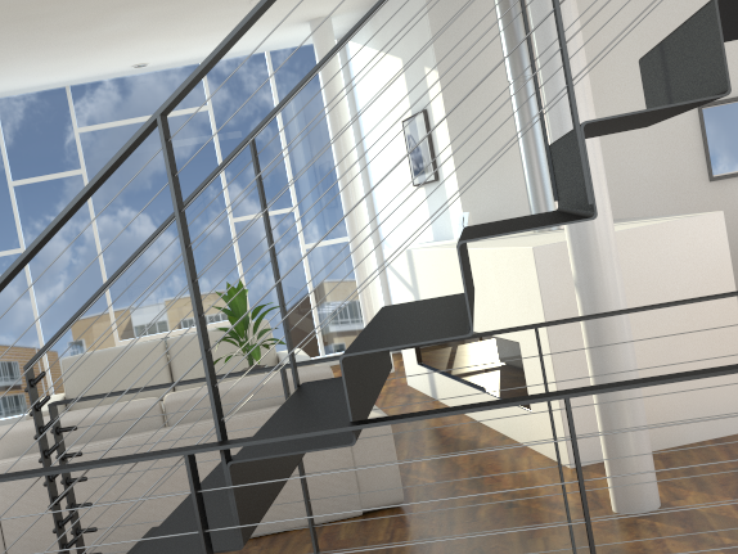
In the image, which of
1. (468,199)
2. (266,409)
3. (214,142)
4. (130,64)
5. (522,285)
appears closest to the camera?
(266,409)

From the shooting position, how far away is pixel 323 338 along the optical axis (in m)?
8.67

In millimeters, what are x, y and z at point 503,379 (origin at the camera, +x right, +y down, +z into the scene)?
(578, 447, 5013)

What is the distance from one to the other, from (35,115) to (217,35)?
5.61 feet

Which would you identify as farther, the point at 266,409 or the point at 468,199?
the point at 468,199

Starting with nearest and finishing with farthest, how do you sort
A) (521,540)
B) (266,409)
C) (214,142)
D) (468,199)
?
(521,540) → (266,409) → (468,199) → (214,142)

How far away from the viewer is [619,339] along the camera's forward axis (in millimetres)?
3617

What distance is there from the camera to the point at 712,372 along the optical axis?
1974 millimetres

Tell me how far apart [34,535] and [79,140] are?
4.83m

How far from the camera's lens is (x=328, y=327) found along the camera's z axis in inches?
341

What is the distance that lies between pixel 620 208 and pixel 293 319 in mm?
3134

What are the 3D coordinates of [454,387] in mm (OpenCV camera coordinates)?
(433, 566, 5887)

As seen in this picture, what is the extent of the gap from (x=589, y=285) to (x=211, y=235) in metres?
5.23

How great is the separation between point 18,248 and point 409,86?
3.23 metres

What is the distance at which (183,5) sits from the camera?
632 centimetres

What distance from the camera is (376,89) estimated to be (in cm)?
782

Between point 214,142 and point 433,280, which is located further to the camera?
point 214,142

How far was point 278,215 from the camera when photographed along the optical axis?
859 cm

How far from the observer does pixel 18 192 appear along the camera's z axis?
822 centimetres

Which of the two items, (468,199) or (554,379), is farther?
(468,199)

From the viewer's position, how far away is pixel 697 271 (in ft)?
14.5

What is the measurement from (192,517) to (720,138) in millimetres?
4573

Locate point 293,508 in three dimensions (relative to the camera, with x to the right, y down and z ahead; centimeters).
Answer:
(-27, 84, 409)
